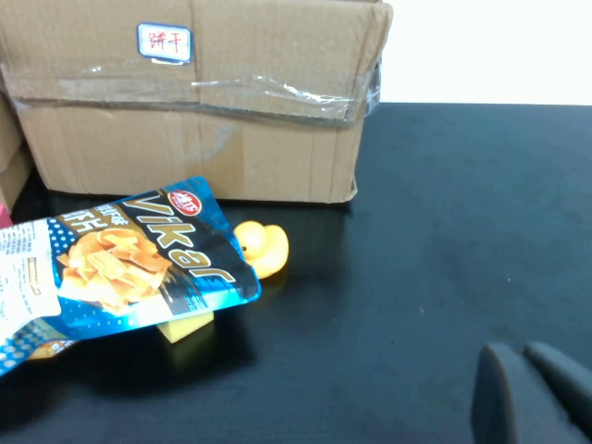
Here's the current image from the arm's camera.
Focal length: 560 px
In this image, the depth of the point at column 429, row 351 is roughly 0.408 m.
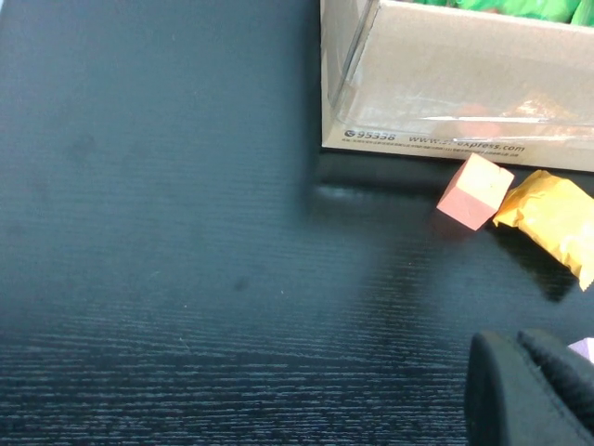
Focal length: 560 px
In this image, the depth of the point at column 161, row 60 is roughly 0.481 m.
